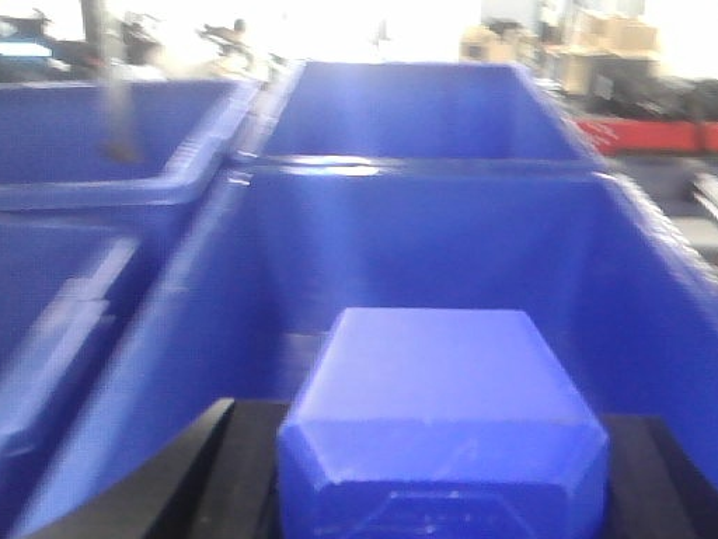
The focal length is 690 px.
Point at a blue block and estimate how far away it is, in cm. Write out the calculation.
Pixel: (443, 448)
Opposite edges: (280, 489), (603, 492)
Size in pixels = √((603 - 280)² + (492 - 489)²) = 323 px
True size ≈ 4.1 cm
Distance from the camera = focal length × true size / size in pixels = 690 × 4.1 / 323 = 8.8 cm
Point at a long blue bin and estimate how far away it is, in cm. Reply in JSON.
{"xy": [290, 246], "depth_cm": 63.5}
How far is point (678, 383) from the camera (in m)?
0.46
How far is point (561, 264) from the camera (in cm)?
66.3
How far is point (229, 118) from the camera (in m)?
0.66
